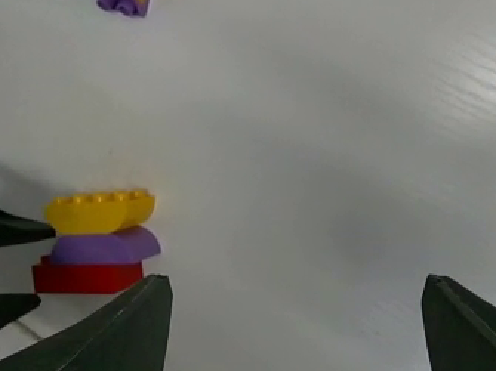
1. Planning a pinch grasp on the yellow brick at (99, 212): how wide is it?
roughly 25 mm
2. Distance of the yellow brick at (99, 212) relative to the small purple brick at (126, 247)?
roughly 27 mm
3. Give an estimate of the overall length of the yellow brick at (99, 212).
roughly 67 mm
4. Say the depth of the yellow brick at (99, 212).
roughly 354 mm
